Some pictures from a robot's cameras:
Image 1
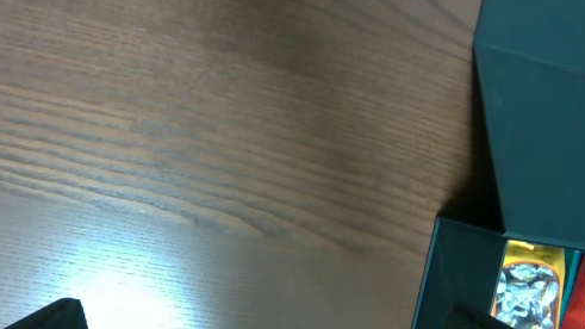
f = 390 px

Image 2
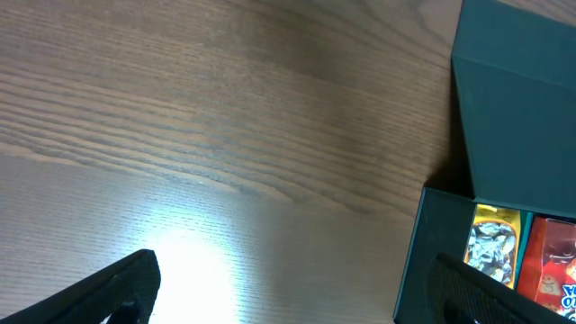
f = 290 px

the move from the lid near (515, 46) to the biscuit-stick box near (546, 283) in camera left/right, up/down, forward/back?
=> right: 0.0 cm; down: 28.5 cm; back: 4.5 cm
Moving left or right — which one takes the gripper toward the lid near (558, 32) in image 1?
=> right
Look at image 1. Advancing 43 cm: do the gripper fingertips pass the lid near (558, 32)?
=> yep
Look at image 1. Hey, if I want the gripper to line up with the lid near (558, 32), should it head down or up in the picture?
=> up
